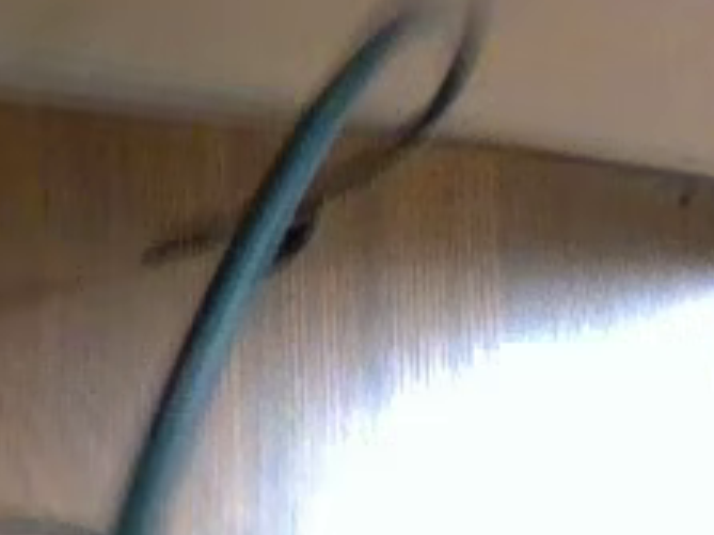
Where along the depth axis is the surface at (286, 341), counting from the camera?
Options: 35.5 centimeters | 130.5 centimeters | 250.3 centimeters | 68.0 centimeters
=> 35.5 centimeters
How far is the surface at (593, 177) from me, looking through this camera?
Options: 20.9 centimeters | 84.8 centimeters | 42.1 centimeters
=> 42.1 centimeters
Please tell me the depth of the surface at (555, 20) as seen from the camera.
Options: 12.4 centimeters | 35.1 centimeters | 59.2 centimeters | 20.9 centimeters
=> 35.1 centimeters
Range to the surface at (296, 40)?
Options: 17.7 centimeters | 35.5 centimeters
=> 35.5 centimeters
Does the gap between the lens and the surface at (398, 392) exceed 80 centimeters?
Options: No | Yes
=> No
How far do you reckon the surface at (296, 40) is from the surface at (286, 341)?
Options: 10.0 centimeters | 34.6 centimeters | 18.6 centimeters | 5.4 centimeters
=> 10.0 centimeters
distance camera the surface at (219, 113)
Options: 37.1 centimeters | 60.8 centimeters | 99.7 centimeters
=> 37.1 centimeters
